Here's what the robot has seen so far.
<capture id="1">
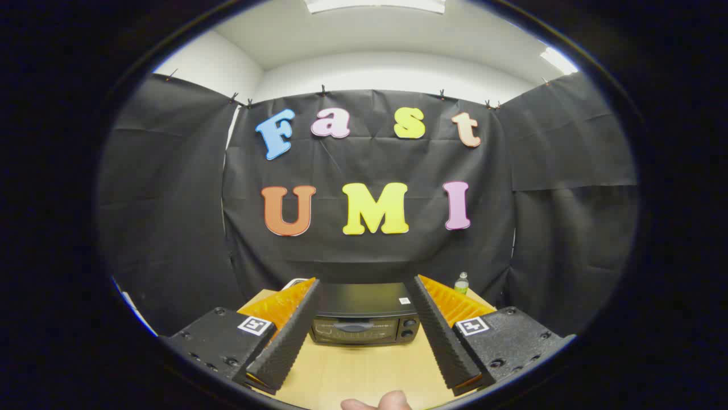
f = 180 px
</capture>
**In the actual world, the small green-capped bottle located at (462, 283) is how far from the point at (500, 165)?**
89.3 cm

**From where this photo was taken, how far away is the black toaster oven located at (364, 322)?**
38.8 cm

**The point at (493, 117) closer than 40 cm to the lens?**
Nope

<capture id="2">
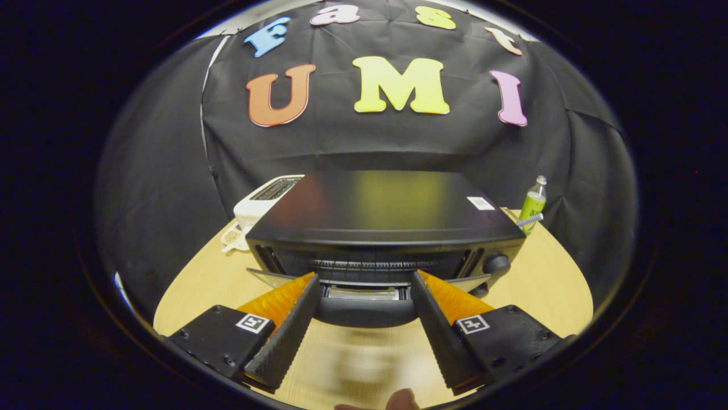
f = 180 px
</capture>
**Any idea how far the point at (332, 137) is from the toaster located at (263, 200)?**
38.3 cm

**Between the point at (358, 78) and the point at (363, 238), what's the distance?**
64.5 cm

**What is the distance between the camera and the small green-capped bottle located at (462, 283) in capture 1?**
59.7 cm

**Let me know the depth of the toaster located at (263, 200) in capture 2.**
30.0 cm

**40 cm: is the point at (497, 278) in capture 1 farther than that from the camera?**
Yep

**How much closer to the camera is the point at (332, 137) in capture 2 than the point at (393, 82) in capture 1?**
42.9 cm

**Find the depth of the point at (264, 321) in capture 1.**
6.1 cm

